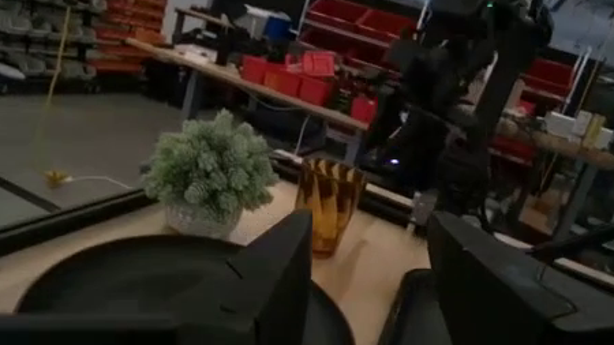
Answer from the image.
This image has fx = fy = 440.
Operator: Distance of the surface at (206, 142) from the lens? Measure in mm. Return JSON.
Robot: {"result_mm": 495}
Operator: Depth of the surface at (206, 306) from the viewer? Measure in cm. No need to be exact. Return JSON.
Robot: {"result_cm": 6}
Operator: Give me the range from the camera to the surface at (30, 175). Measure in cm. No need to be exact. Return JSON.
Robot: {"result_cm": 275}
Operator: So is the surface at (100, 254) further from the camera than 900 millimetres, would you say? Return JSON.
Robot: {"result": false}
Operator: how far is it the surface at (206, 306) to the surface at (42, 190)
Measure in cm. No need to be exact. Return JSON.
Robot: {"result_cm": 294}
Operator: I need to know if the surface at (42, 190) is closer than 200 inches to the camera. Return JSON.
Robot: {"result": true}
